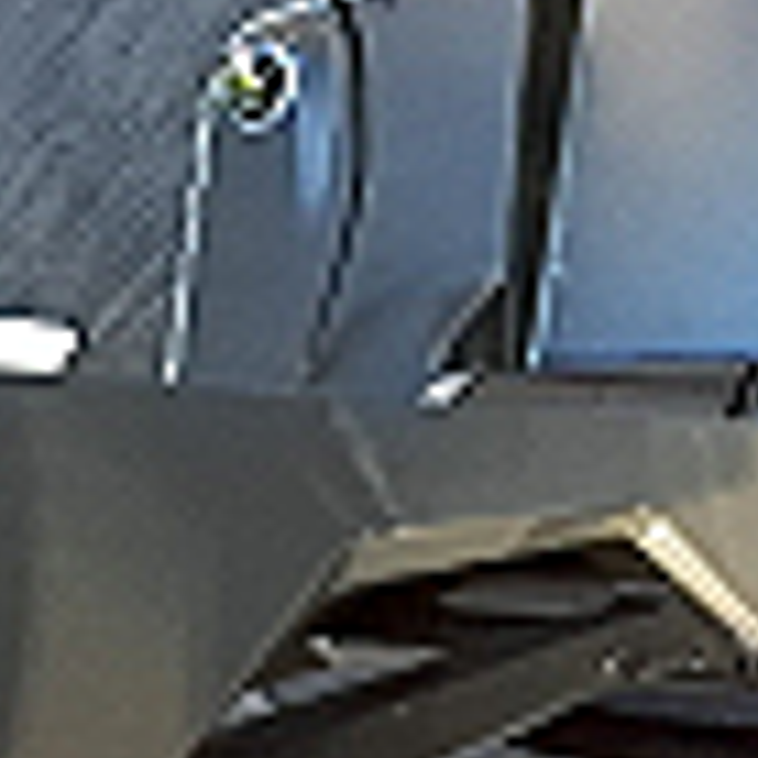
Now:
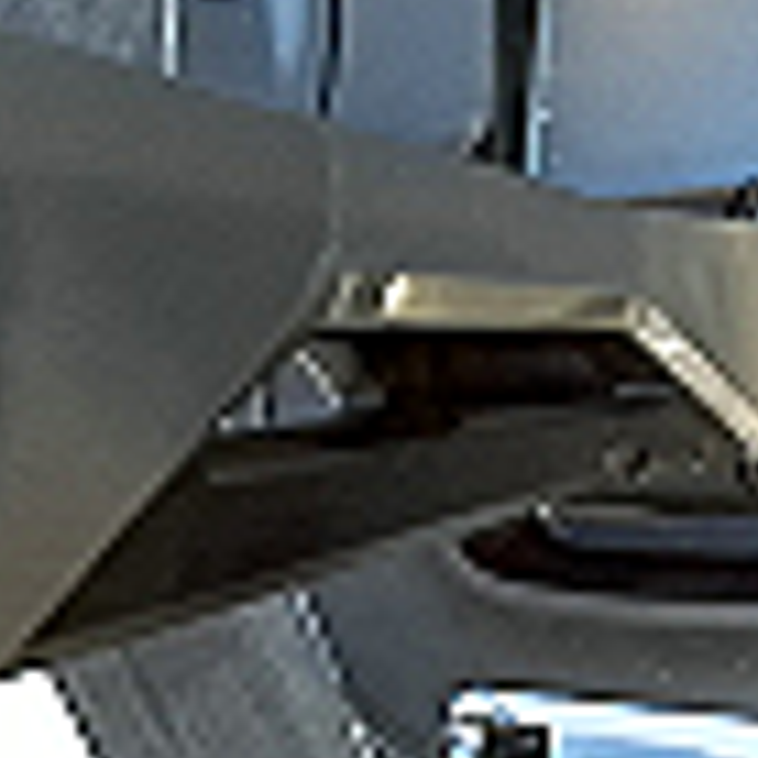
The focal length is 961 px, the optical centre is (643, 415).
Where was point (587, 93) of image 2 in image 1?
[600, 250]
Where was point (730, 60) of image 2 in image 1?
[740, 230]
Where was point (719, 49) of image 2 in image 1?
[730, 219]
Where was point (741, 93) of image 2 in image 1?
[750, 263]
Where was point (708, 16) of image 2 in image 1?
[721, 187]
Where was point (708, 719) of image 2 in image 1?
out of view
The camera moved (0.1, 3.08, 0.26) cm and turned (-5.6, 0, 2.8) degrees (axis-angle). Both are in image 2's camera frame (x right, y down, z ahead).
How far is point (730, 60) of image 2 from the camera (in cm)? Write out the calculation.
In image 1: (740, 230)
Lens distortion: small
With the camera's turn undone = (740, 230) rotated by (5.6, 0, -2.8) degrees = (731, 126)
Parallax in y = 126 − 60 = 66 px
Pixels from centre = 126 − 415 = -289 px
Depth = (focal length × move down − pixels from centre × move ahead) ÷ parallax = (961 × 3.08 − (-289) × 0.26) ÷ 66 = (2959.88 − (-75.14)) ÷ 66 = 3035.02 ÷ 66 = 46.0 cm
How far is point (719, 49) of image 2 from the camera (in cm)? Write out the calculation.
In image 1: (730, 219)
Lens distortion: small
With the camera's turn undone = (730, 219) rotated by (5.6, 0, -2.8) degrees = (720, 115)
Parallax in y = 115 − 49 = 66 px
Pixels from centre = 115 − 415 = -300 px
Depth = (focal length × move down − pixels from centre × move ahead) ÷ parallax = (961 × 3.08 − (-300) × 0.26) ÷ 66 = (2959.88 − (-78)) ÷ 66 = 3037.88 ÷ 66 = 46.0 cm
